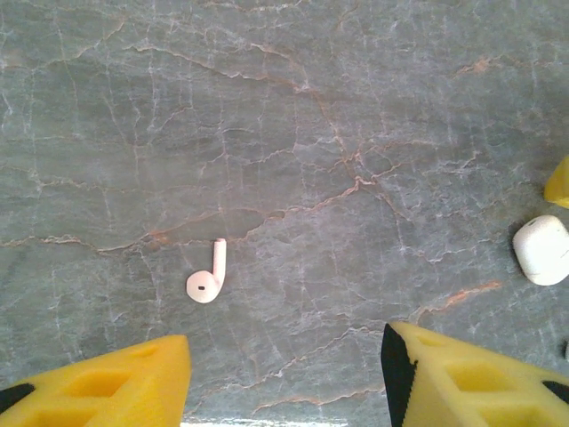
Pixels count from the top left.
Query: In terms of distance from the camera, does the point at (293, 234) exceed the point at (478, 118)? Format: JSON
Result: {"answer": false}
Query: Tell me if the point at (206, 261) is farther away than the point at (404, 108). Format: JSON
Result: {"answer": false}
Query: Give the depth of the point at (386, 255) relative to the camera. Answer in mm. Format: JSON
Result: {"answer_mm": 221}
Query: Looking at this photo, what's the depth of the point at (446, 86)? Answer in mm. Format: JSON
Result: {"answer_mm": 256}
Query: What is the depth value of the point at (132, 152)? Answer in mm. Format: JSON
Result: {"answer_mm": 176}
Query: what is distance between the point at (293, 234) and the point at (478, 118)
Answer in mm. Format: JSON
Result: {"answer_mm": 178}
